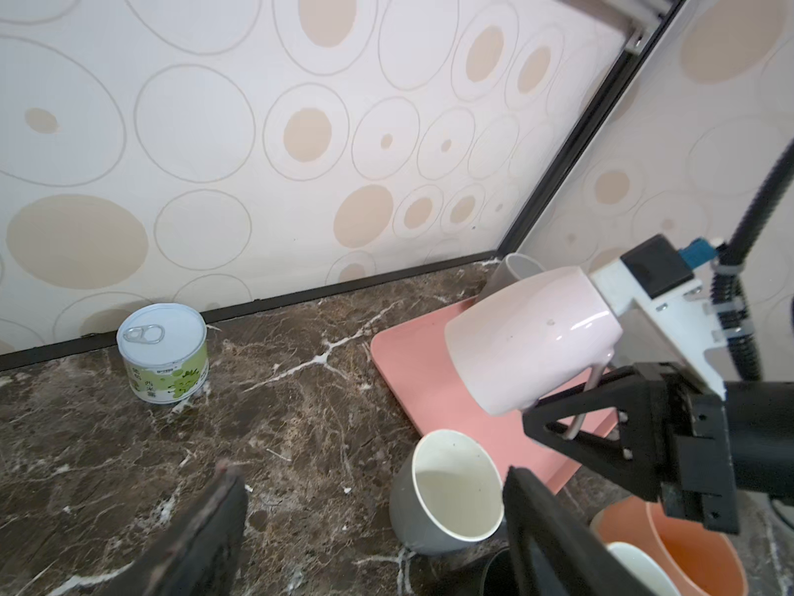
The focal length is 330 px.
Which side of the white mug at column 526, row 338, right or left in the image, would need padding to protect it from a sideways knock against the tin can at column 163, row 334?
Left.
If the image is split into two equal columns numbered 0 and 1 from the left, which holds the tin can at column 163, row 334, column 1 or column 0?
Column 0.
